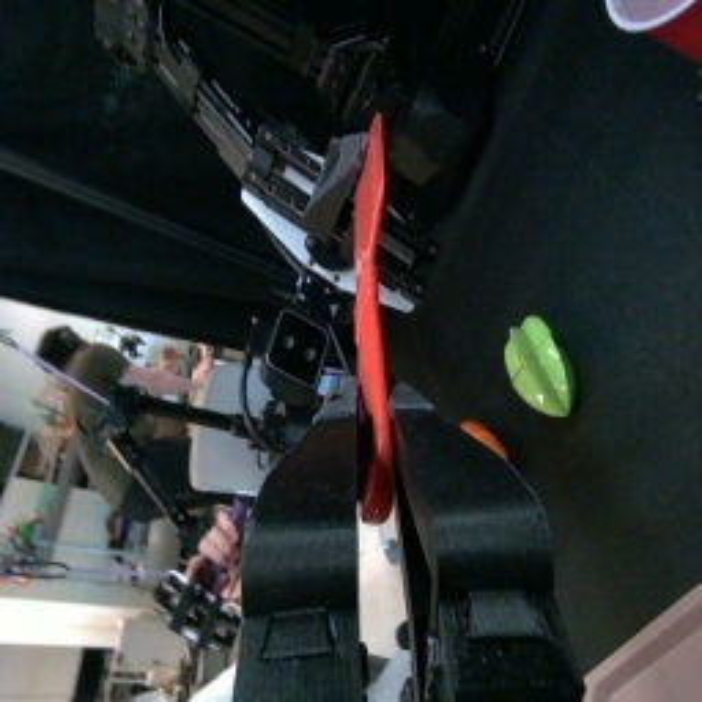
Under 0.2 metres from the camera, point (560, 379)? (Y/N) N
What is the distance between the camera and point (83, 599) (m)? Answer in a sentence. The estimated depth of point (83, 599) from the camera is 3.190 metres.
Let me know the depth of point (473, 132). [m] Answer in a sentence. Along the camera's viewing axis, point (473, 132) is 0.576 metres out.
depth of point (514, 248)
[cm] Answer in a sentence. The distance between the lens and point (514, 248) is 49.1 centimetres.
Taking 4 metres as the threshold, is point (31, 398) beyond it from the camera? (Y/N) N
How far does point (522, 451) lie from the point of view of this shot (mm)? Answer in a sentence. The z-distance from the camera to point (522, 451) is 426 millimetres.
